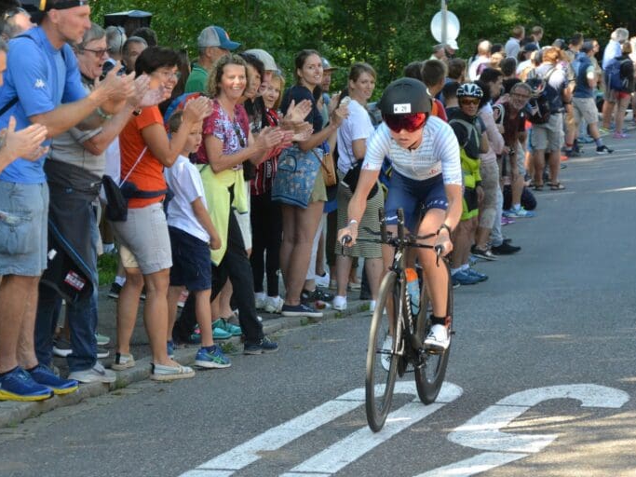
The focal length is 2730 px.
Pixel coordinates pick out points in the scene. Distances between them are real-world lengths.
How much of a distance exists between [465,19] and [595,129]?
17.8m

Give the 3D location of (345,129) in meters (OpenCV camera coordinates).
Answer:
(0.25, -0.96, 24.27)

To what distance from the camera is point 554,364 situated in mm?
18256

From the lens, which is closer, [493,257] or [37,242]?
[37,242]

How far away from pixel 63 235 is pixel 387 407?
2.82 metres

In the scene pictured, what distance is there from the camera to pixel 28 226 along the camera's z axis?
15.5 meters

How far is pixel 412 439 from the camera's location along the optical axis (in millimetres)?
14369

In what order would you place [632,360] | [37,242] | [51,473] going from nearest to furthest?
[51,473]
[37,242]
[632,360]

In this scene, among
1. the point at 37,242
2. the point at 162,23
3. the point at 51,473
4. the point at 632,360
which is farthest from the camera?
the point at 162,23

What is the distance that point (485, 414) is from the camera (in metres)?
15.4

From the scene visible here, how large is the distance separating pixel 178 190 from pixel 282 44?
88.6 feet

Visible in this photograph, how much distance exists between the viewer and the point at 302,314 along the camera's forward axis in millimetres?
23234

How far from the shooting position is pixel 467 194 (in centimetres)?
2783

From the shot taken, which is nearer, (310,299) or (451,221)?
(451,221)

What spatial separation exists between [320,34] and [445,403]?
47.6m

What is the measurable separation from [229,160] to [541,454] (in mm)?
6718

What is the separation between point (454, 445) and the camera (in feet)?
46.0

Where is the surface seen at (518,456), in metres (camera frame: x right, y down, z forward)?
(0.99, 1.08, 13.53)

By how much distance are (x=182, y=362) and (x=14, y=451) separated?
202 inches

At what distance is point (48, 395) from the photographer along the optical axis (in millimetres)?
16056

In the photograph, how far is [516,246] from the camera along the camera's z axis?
106ft

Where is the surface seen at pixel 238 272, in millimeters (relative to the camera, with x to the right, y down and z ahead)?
(-574, 246, 19795)

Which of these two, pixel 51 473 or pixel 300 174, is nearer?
pixel 51 473
